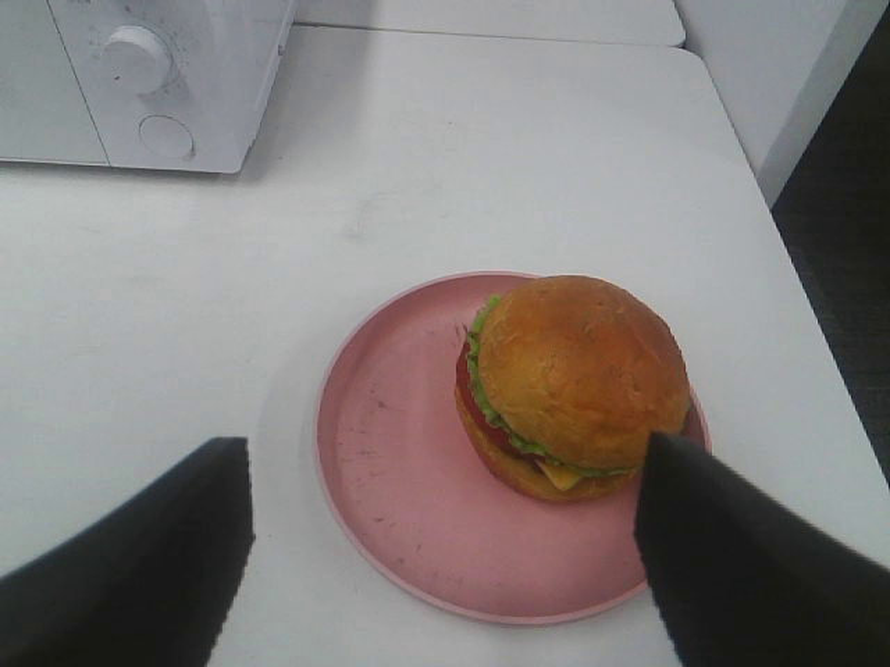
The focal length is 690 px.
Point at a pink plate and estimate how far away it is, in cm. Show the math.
Position in the image: (397, 474)
Edges: (382, 309), (550, 620)
Size in the image = √((550 − 382)² + (620 − 309)²) = 353 px
Real size ≈ 19.2 cm
Depth = focal length × real size ÷ size in the image = 690 × 19.2 ÷ 353 = 37.5 cm
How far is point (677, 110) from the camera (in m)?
0.63
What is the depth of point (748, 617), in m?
0.09
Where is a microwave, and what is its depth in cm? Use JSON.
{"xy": [146, 77], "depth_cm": 43.0}
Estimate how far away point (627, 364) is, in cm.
31.3
